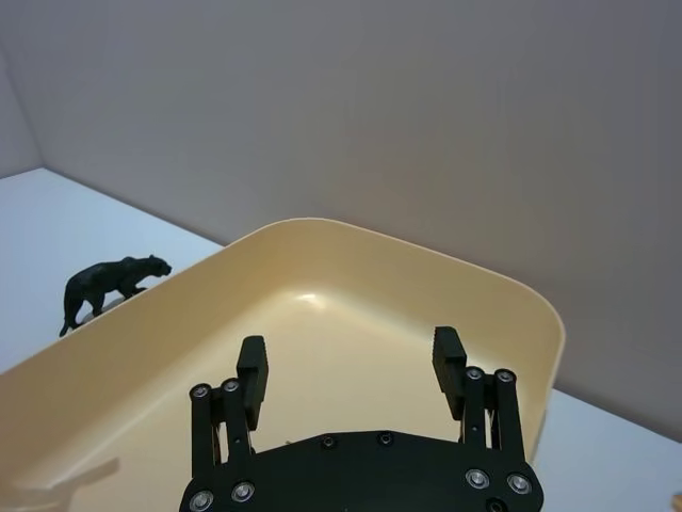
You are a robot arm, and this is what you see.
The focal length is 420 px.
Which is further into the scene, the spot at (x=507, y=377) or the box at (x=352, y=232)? the box at (x=352, y=232)
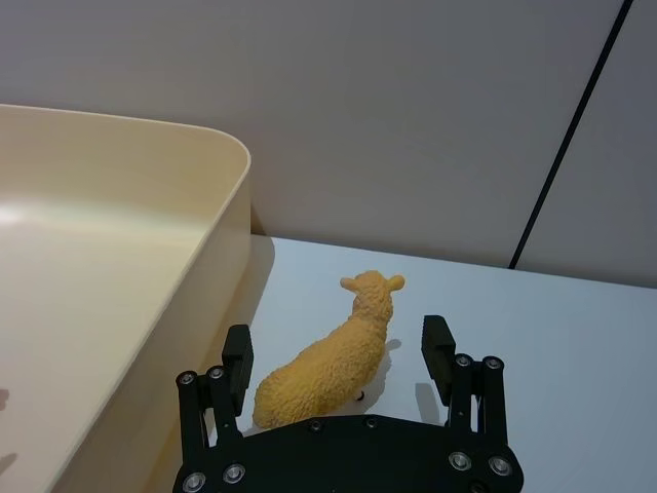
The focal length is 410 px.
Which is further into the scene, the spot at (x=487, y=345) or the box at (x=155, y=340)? the spot at (x=487, y=345)
